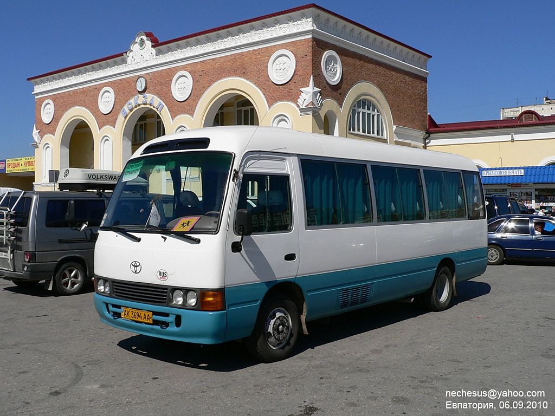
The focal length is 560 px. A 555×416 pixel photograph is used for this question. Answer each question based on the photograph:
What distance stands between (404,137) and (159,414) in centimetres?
2559

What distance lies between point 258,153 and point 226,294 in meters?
1.61

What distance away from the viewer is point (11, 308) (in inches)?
381

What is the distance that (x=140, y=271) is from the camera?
594cm

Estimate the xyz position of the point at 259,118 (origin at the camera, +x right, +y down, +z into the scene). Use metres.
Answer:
(-0.73, -3.72, 23.16)

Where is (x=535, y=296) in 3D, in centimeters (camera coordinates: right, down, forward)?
(499, 170, 1079)

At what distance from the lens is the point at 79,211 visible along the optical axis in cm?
1137

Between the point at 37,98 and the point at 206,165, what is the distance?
31902mm

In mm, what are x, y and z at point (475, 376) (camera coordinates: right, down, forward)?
(2039, 1732, 5746)

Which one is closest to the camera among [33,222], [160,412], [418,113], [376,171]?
[160,412]

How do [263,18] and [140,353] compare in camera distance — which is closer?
[140,353]

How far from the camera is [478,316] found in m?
8.82

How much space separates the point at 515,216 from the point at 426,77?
1487cm

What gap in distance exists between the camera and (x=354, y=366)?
6043 millimetres

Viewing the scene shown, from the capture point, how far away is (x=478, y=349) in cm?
680

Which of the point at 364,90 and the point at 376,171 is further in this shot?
the point at 364,90

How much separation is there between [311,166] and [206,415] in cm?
328

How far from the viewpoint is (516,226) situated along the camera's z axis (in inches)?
653

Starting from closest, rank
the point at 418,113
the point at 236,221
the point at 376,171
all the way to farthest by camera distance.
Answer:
the point at 236,221 < the point at 376,171 < the point at 418,113

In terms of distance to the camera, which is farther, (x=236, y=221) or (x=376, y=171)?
(x=376, y=171)

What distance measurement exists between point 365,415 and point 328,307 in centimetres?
234

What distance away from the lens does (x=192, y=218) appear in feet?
19.2

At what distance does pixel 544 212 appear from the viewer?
2786cm
